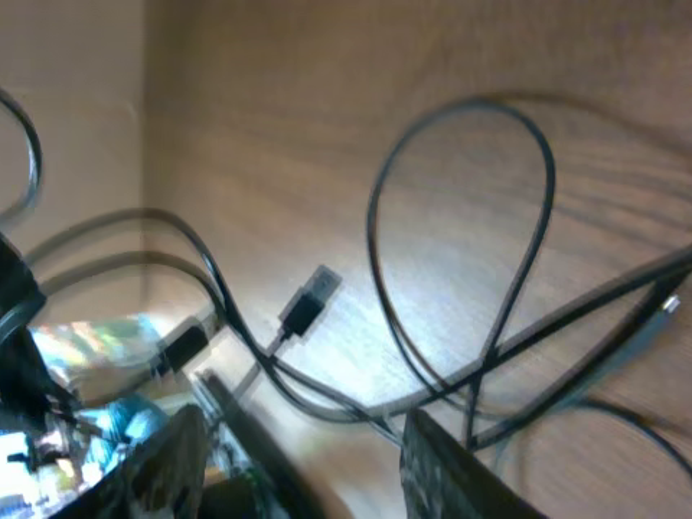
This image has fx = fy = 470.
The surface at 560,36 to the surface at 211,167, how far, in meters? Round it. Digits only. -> 0.44
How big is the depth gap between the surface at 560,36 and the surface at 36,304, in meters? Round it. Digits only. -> 0.04
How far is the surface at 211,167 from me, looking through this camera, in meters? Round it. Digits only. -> 0.58
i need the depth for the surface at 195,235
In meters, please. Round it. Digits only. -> 0.64
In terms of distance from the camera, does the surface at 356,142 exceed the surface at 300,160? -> no
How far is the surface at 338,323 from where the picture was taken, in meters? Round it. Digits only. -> 0.39
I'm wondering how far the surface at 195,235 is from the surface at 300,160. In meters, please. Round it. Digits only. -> 0.29
